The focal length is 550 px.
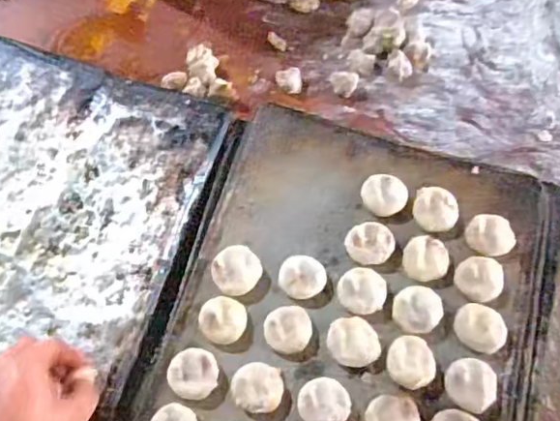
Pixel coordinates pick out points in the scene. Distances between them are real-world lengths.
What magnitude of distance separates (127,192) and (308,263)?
225 millimetres

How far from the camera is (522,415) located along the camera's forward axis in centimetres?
54.0

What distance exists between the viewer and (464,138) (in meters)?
0.690

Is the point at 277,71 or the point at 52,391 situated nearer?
the point at 52,391

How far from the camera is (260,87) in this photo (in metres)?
0.689

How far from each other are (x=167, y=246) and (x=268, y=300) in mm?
130

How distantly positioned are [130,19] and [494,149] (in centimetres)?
49.7

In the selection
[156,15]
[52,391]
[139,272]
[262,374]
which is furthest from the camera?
[156,15]

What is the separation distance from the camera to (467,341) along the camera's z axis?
55.0 cm

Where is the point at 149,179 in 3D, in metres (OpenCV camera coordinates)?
(-0.152, -0.035, 0.628)

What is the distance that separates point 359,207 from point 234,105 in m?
0.190

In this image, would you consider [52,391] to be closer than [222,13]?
Yes

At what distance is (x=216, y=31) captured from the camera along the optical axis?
2.414 feet

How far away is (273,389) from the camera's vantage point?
51.4 cm

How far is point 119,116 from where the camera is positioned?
65.3 cm

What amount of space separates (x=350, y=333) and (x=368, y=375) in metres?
0.043

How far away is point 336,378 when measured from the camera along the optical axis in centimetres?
53.3

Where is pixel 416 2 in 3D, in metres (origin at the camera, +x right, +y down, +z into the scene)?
(0.178, -0.275, 0.751)

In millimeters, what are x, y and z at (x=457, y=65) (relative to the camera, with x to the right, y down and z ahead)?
(225, -185, 726)

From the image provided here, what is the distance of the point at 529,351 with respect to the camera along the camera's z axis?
1.826 ft

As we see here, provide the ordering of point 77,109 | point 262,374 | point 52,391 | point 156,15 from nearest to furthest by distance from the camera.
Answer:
point 52,391
point 262,374
point 77,109
point 156,15

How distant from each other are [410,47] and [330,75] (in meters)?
0.106
